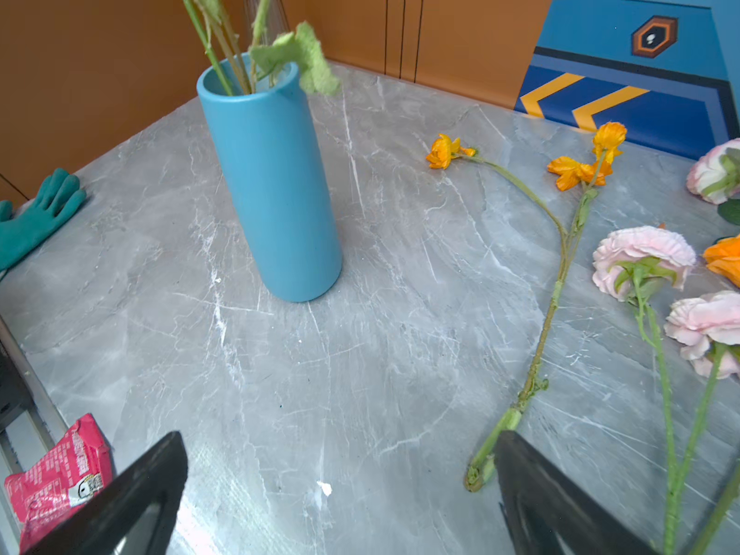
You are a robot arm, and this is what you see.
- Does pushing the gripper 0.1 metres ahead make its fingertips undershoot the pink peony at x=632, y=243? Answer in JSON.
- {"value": true}
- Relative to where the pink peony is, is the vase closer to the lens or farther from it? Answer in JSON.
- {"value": "closer"}
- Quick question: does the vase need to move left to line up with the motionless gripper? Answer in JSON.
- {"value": false}
